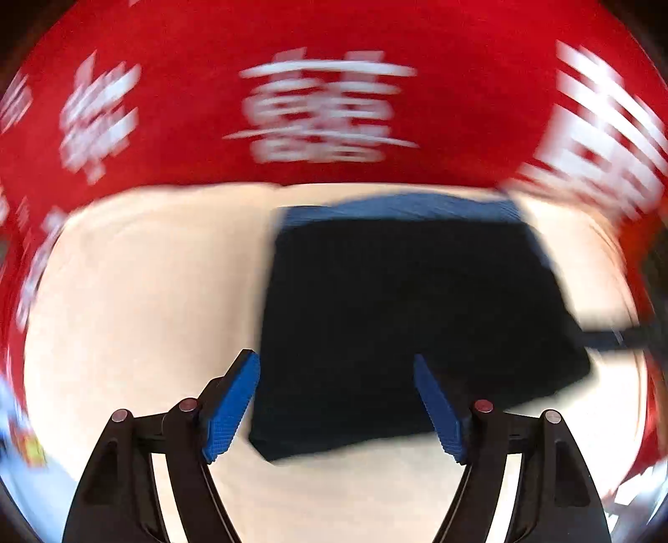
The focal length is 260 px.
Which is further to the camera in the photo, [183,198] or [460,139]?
[183,198]

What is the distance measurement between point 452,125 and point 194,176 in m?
0.330

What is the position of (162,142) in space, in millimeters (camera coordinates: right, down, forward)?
(-223, -183, 237)

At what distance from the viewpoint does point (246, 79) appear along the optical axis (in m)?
0.188

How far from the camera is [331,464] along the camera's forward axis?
0.177 m

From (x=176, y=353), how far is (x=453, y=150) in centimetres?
37.2

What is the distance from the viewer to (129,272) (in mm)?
258

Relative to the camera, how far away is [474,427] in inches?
2.50

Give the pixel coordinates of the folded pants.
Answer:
(417, 317)

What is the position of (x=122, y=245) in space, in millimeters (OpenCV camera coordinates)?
(-309, -57, 273)

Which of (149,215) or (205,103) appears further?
(149,215)

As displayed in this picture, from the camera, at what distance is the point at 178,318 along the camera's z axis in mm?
243

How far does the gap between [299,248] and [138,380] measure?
0.763ft

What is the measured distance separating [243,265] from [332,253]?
0.419 feet

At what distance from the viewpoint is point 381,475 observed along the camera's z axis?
17.1 cm

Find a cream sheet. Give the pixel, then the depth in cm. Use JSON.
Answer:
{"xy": [138, 292], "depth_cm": 24.9}

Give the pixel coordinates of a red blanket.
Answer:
[200, 37]

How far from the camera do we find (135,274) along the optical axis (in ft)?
0.845

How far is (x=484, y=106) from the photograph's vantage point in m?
0.184

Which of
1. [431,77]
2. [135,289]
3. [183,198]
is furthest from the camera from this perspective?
[183,198]
